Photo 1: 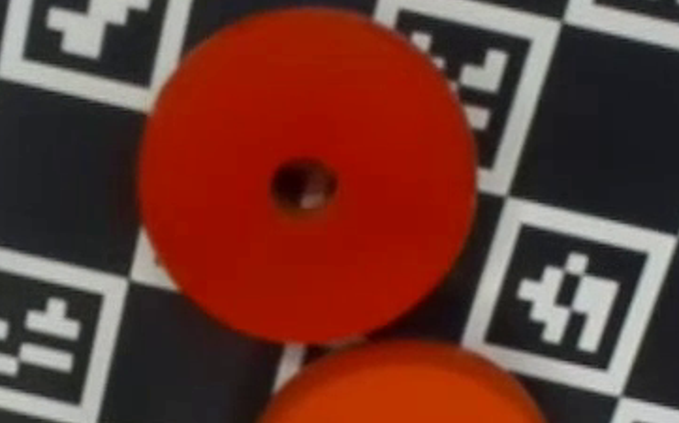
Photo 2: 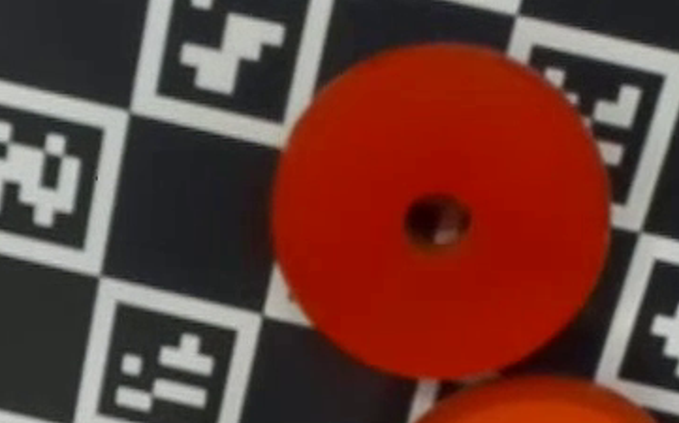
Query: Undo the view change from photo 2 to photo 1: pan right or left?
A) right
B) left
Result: B
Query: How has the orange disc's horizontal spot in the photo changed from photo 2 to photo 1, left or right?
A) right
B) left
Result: B
